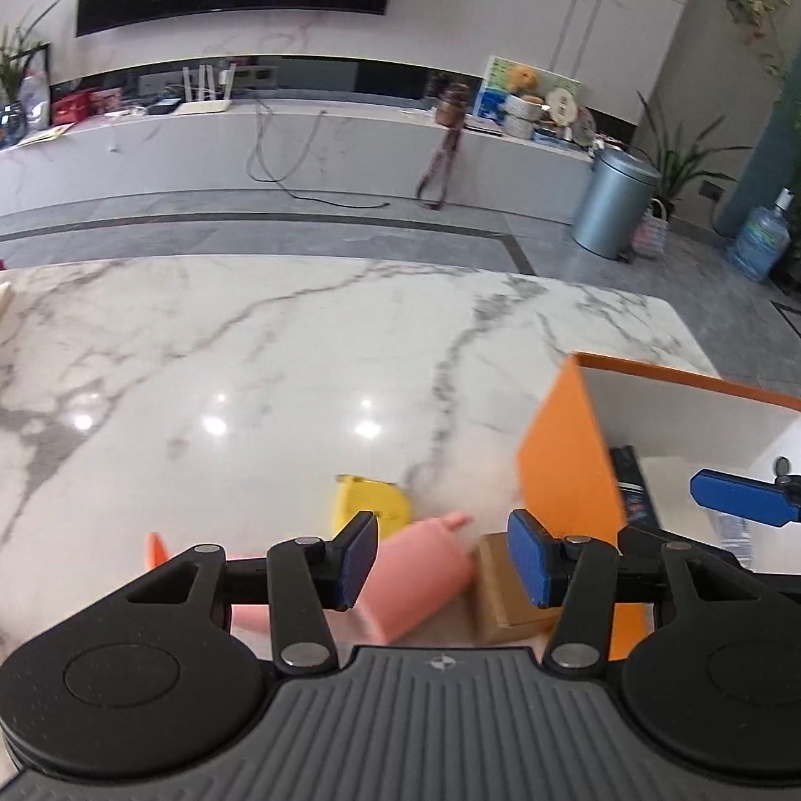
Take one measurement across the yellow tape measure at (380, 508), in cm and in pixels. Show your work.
Physical size ≈ 5.5 cm
Edge pixels: (334, 502), (414, 514)
Apparent size = sqrt((414 - 334)^2 + (514 - 502)^2) = 81 px
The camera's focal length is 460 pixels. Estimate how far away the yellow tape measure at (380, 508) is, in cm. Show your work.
Distance from the camera = focal length * physical size / apparent size = 460 * 5.5 / 81 = 31.2 cm
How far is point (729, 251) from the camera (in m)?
2.165
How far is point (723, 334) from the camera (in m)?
1.532
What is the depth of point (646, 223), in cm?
166.5
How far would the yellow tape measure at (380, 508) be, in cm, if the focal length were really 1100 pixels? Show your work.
Distance from the camera = focal length * physical size / apparent size = 1100 * 5.5 / 81 = 74.7 cm
